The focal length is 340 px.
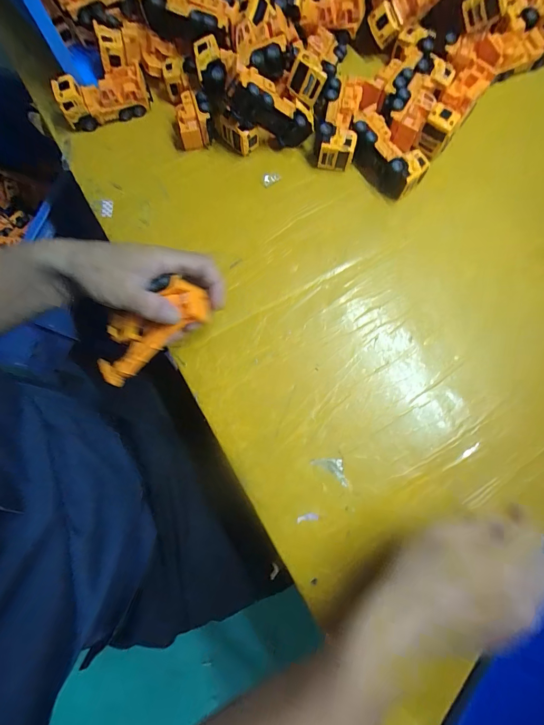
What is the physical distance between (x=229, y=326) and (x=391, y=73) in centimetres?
34.6

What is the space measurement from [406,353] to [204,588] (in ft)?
1.333

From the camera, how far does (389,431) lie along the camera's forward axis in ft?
1.184

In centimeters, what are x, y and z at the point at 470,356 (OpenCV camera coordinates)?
(21.9, -0.7, 37.9)

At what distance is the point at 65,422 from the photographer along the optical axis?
0.339 meters

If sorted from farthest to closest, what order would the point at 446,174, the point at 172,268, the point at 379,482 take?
the point at 446,174, the point at 379,482, the point at 172,268

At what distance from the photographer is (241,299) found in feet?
1.264

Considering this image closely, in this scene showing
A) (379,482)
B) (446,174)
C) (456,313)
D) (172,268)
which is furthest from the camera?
(446,174)

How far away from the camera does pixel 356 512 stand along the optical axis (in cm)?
34.4

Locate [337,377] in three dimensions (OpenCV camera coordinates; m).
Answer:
(0.070, 0.016, 0.372)

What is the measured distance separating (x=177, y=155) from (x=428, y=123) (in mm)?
293

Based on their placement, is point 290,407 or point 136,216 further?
point 136,216

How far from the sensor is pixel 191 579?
46.4 cm

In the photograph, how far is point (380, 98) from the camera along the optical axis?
401mm

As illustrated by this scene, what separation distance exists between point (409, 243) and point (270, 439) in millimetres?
275

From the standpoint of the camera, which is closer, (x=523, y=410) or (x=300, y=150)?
(x=523, y=410)

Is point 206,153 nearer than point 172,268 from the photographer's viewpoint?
No

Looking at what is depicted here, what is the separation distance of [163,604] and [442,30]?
0.792 meters

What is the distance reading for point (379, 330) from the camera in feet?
1.245

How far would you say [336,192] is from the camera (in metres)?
0.409

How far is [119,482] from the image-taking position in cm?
35.2

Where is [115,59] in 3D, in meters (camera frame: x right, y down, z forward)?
(-0.181, -0.350, 0.399)

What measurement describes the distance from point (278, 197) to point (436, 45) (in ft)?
0.836
